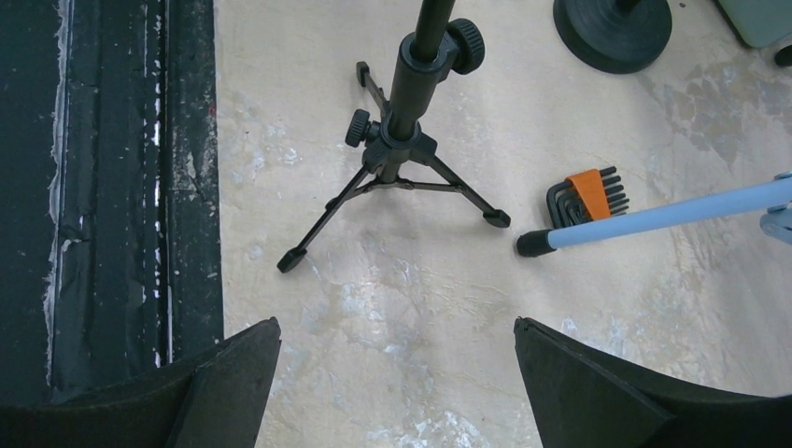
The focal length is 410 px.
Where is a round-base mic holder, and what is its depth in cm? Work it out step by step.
Location: (615, 32)
Opposite edges: (560, 36), (669, 36)
Apparent size = 669 − 560 = 109 px
Actual size ≈ 9.9 cm
Distance = focal length × actual size / apparent size = 410 × 9.9 / 109 = 37.2 cm
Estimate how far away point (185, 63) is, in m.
0.312
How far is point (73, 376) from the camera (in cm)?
25.0
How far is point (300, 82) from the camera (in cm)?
32.0
